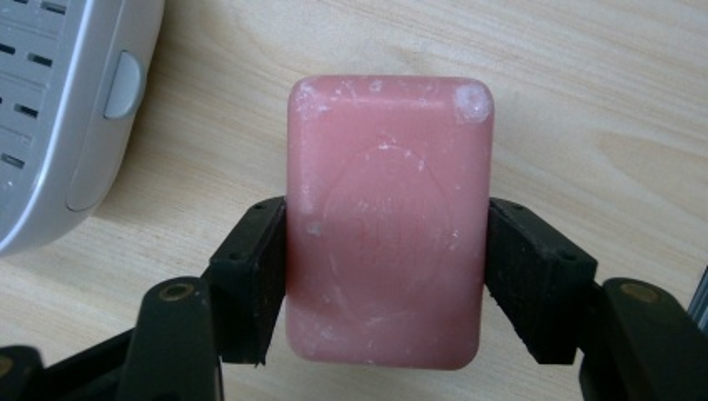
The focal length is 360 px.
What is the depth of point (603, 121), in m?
0.141
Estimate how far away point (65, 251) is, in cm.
15.6
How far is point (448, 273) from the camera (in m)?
0.086
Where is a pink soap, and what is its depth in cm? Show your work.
Pixel: (388, 223)
Edge pixels: (382, 365), (392, 76)
Size in pixels = √((392 − 382)² + (365 − 76)²) = 289 px
Real size ≈ 7.0 cm
Distance = focal length × real size ÷ size in pixels = 360 × 7.0 ÷ 289 = 8.7 cm
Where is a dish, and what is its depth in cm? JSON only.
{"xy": [52, 109], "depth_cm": 10.9}
